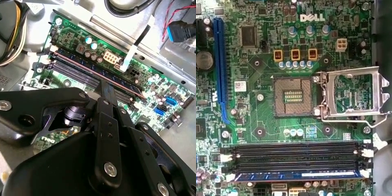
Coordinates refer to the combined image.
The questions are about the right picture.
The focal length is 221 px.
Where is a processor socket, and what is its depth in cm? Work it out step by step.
Position in the image: (291, 96)
Edge pixels: (292, 78), (293, 115)
Size in pixels = √((293 - 292)² + (115 - 78)²) = 37 px
Actual size ≈ 4.0 cm
Distance from the camera = focal length · actual size / size in pixels = 221 · 4.0 / 37 = 23.9 cm
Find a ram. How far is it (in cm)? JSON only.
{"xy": [298, 175], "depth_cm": 23.3}
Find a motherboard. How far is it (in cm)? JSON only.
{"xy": [259, 79], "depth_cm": 24.2}
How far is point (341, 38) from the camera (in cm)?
23.5
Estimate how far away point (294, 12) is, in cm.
23.5
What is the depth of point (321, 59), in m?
0.238
